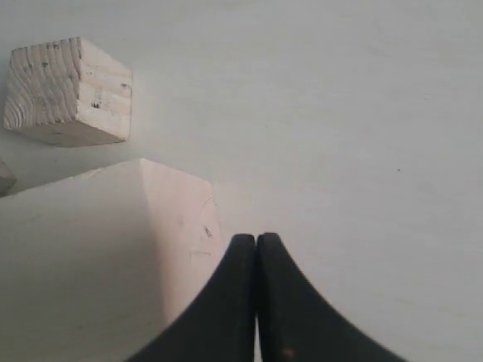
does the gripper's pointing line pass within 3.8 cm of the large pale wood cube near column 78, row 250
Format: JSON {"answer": false}
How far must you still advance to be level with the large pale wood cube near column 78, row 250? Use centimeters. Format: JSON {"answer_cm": 4.5}
